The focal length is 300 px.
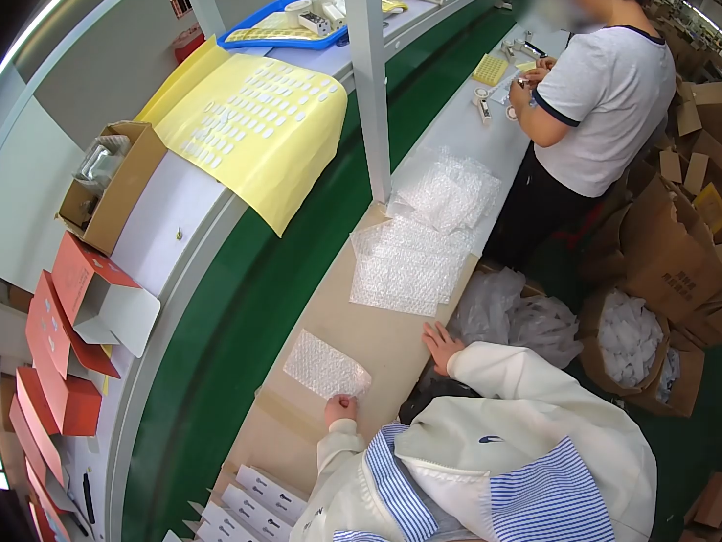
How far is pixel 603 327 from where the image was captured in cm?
108.5

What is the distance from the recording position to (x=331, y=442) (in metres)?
0.513

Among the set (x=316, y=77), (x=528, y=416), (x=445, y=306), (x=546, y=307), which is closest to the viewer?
(x=528, y=416)

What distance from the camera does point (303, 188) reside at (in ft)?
1.432

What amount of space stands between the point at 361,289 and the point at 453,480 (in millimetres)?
572

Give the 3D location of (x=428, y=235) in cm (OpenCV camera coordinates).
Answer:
(17.4, -9.3, 76.6)

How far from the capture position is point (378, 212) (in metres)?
0.829

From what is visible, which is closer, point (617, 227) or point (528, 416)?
point (528, 416)

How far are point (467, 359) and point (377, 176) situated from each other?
0.478m

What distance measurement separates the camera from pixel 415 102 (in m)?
1.058

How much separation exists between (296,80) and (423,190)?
1.504ft

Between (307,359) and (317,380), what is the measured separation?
57 mm

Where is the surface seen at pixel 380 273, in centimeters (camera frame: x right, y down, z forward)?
(4.8, 0.7, 75.9)

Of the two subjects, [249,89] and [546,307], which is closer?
[249,89]

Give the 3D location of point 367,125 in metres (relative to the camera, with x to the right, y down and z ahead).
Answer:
(0.004, -0.293, 0.561)

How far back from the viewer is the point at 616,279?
1060 mm

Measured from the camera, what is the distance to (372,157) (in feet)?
2.168

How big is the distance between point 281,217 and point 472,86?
1.027 m

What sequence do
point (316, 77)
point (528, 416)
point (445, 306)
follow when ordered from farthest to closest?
point (445, 306)
point (316, 77)
point (528, 416)

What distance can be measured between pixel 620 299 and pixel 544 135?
114.9cm

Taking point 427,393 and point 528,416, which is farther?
point 427,393

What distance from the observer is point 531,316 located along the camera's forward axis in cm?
105.3

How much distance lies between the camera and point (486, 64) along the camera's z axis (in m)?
1.034
